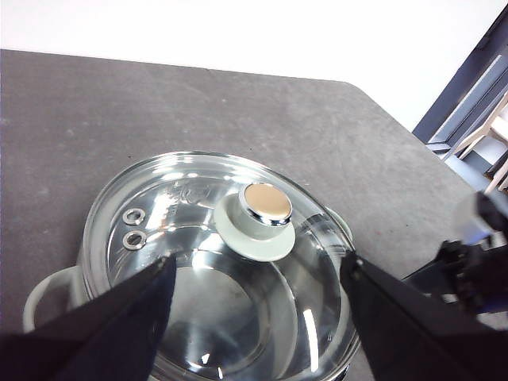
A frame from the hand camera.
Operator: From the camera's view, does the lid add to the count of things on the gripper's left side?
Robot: yes
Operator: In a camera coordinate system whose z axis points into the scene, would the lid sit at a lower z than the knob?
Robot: no
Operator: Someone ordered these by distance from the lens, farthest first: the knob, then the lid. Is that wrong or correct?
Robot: wrong
